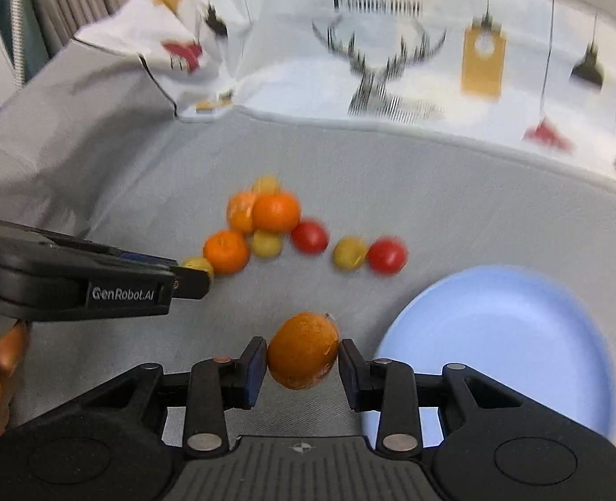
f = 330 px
In this picture, how far from the camera is the spot at (115, 239), in mm? Digits only. 309
Give me the range from the camera to the spot at (208, 354). Report lengths in mm. Digits only. 237
How far off is the spot at (247, 252) from whoever took this picture, in mm? Digits only. 278
